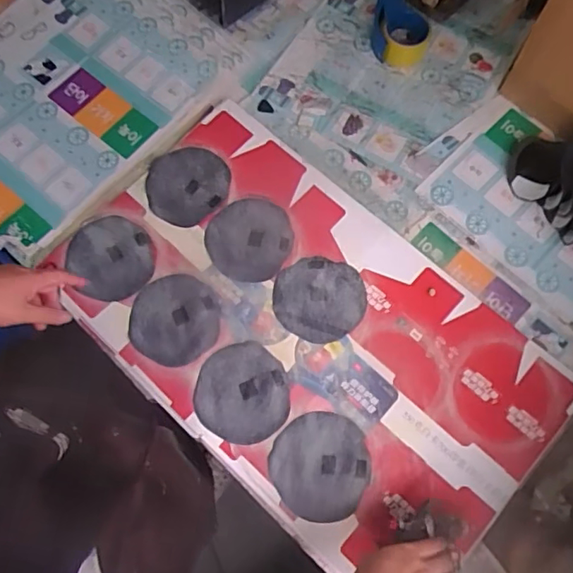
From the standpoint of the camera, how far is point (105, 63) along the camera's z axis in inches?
43.29

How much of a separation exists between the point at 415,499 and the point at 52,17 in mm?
1163

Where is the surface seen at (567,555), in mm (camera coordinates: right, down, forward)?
(347, 332, 683)

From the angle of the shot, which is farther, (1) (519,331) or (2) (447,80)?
(2) (447,80)

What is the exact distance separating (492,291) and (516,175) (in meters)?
0.23

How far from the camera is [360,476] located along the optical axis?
0.80 meters

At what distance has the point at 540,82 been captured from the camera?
952mm

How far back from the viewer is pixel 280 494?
81.1cm

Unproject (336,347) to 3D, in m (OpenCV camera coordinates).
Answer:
(0.080, 0.098, 0.883)

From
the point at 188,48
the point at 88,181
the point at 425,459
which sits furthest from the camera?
the point at 188,48

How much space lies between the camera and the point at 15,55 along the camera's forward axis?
3.673 feet

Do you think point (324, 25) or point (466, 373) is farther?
point (324, 25)

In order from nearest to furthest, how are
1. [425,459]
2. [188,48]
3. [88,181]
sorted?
[425,459] < [88,181] < [188,48]

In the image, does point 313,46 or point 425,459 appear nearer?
point 425,459

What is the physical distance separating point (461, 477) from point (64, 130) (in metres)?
0.92

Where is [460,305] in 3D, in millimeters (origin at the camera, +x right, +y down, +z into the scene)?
(283, 32, 899)

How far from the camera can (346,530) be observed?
792mm

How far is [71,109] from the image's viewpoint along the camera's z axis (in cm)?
106.8

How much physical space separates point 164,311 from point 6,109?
553mm

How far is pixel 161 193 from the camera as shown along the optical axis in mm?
985

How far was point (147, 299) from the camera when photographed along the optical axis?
91.7 cm

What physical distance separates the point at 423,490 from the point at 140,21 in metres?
1.03

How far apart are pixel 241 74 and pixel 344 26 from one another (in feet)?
0.77
